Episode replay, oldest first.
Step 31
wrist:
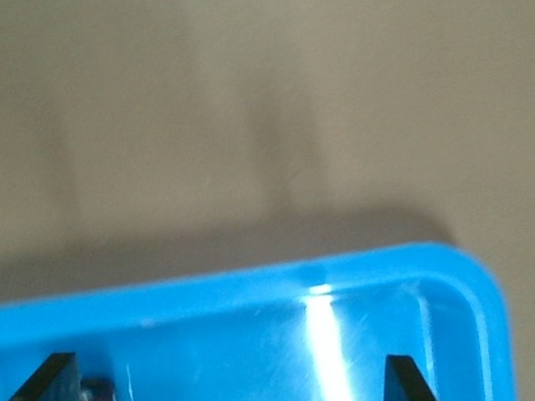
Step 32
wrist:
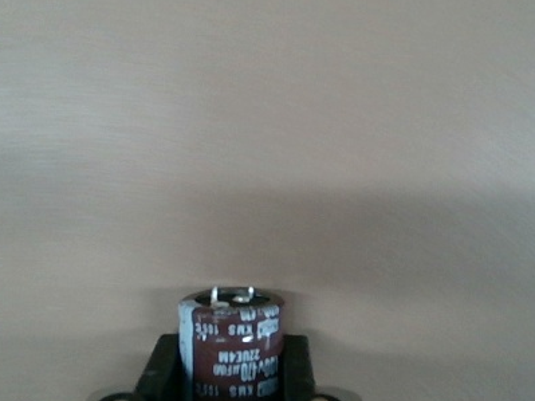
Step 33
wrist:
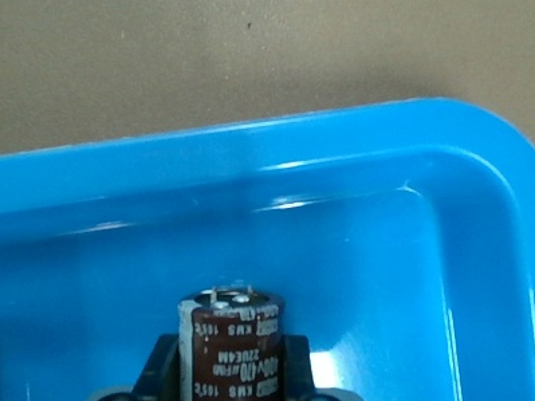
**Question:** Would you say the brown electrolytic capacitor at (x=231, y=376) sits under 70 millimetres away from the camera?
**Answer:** No.

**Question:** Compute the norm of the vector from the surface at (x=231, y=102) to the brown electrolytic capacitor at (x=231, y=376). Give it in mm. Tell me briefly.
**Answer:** They're about 81 millimetres apart.

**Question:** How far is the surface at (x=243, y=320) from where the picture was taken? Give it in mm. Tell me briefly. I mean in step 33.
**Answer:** The camera is 133 millimetres from the surface at (x=243, y=320).

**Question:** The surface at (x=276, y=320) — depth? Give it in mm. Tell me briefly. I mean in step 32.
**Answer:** The surface at (x=276, y=320) sits about 140 millimetres away.

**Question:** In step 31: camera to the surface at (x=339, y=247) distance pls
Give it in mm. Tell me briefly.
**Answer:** About 238 millimetres from the camera.

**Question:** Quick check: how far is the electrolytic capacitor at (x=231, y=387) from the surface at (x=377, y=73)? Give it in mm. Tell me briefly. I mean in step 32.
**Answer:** 103 millimetres

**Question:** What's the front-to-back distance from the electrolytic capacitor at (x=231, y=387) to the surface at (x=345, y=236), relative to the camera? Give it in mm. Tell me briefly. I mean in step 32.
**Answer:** By about 32 millimetres.

